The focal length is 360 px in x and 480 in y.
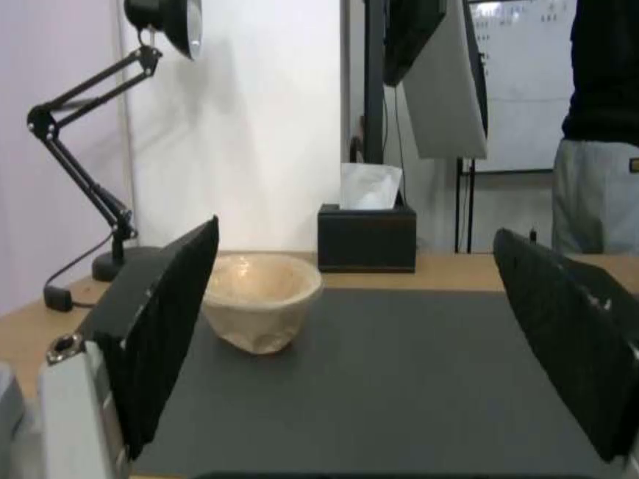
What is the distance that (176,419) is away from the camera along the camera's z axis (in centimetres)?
35.1

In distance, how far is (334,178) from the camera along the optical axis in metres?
0.855

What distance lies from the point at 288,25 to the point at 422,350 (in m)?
0.643

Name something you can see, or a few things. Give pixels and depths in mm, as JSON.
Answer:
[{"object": "shallow beige bowl", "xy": [261, 308], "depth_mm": 390}]

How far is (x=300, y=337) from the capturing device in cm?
48.9

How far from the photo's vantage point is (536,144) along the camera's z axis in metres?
2.565

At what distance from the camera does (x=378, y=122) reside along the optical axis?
96.1 centimetres

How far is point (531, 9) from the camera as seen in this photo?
2.415 meters

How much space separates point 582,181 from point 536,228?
76.69 inches

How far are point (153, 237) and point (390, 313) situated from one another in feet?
2.191

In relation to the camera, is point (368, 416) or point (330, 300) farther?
point (330, 300)

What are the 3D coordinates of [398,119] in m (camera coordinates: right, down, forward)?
(0.636, -0.726, 2.876)

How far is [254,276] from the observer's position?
0.542 m

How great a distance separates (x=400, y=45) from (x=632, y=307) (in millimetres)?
947

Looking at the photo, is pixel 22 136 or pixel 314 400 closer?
pixel 314 400

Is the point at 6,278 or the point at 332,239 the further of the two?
the point at 6,278

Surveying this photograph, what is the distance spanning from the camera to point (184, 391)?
390 mm

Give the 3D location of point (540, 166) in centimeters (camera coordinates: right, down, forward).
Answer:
(161.0, -40.0, 256.1)
